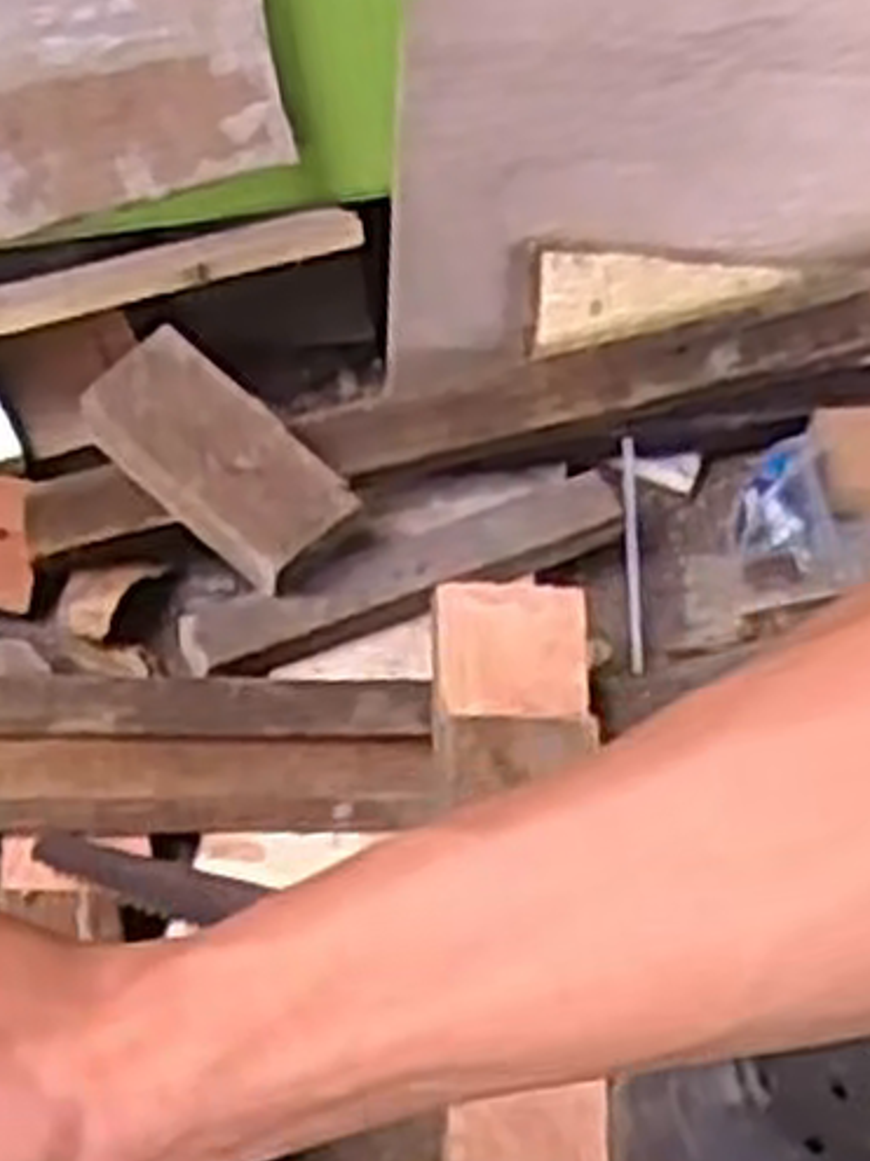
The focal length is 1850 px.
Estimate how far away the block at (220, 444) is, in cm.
78.4
